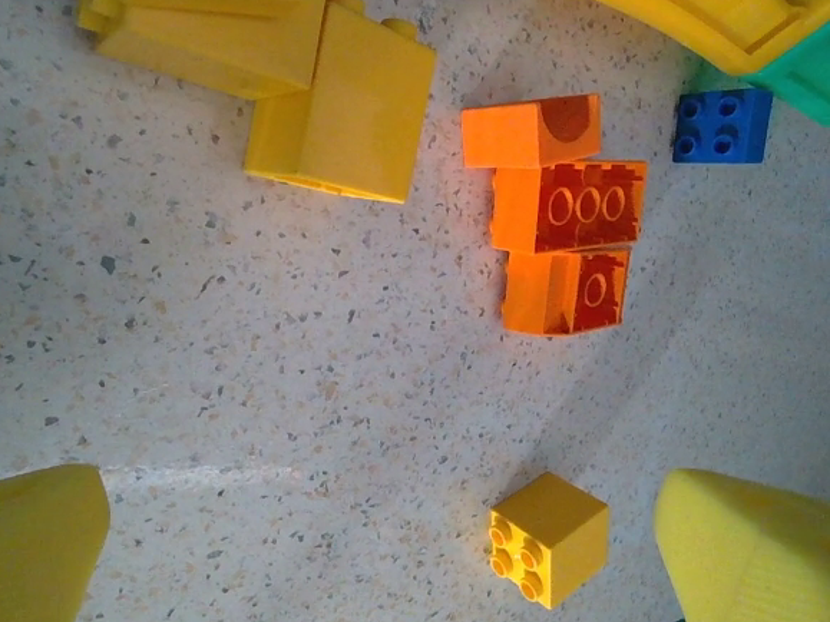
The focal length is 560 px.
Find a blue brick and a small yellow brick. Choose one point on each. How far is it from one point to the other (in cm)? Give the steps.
Blue brick: at (723, 125), depth ~ 24.6 cm
Small yellow brick: at (549, 536), depth ~ 22.2 cm
Offset across the image ~ 19.2 cm
Depth offset = 24.6 - 22.2 = 2.4 cm
Straight-line distance = sqrt(offset across the image**2 + depth offset**2) = sqrt(19.2**2 + 2.4**2) = 19.3 cm
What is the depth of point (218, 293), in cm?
15.0
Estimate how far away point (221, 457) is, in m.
0.161
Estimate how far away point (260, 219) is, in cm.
15.3
